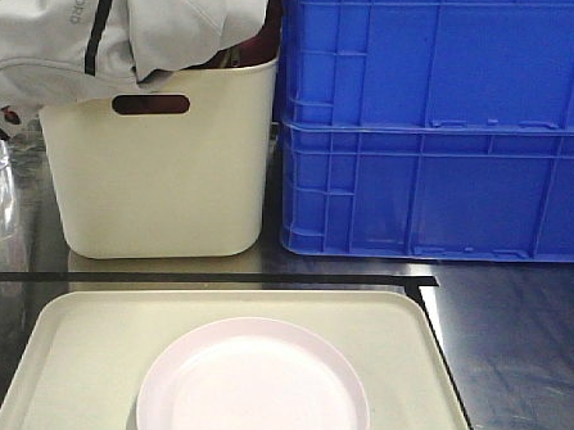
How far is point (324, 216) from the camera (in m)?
0.70
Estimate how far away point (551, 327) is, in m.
0.62
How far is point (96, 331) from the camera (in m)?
0.62
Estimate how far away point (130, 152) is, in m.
0.65
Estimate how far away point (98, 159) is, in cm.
65.0
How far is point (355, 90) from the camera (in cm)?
63.4
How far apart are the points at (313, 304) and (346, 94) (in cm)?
21.7
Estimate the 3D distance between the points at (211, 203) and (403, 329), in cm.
23.3
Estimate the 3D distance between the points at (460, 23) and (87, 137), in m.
0.38
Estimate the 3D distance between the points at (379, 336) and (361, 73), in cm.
25.7
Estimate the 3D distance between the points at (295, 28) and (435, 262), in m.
0.31
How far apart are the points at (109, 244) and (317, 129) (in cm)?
26.2
